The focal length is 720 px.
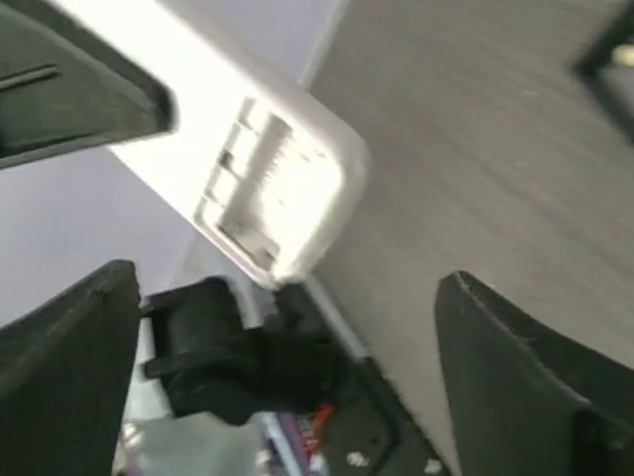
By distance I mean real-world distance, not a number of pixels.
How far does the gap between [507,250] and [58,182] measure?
495 millimetres

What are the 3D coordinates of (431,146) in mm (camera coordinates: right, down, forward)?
(84, -67, 521)

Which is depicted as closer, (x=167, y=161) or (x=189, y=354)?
(x=167, y=161)

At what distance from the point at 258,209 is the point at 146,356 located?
315mm

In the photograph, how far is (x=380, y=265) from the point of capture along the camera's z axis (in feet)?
1.791

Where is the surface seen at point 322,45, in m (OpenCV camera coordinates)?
(0.005, -0.188, 0.689)

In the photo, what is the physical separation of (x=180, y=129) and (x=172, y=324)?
31.9cm

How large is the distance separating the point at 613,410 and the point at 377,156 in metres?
0.508

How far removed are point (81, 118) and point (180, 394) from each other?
0.980 feet

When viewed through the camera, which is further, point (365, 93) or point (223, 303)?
point (365, 93)

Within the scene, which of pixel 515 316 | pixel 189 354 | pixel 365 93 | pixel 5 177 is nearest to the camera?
pixel 515 316

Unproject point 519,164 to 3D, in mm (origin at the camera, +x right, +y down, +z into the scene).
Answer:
(127, -47, 450)

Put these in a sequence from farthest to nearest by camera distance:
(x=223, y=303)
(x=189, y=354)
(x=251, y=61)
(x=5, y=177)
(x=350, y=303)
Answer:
(x=5, y=177)
(x=350, y=303)
(x=223, y=303)
(x=189, y=354)
(x=251, y=61)

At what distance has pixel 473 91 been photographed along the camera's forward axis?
496 millimetres

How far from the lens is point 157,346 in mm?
478

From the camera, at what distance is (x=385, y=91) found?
0.581m

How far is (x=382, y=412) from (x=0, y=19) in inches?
14.94

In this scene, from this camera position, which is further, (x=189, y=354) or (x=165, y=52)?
(x=189, y=354)

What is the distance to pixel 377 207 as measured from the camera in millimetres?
564

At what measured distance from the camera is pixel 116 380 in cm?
13.0

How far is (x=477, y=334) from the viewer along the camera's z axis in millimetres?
116

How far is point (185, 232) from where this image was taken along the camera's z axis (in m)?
0.838

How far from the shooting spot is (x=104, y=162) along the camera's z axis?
2.470 ft
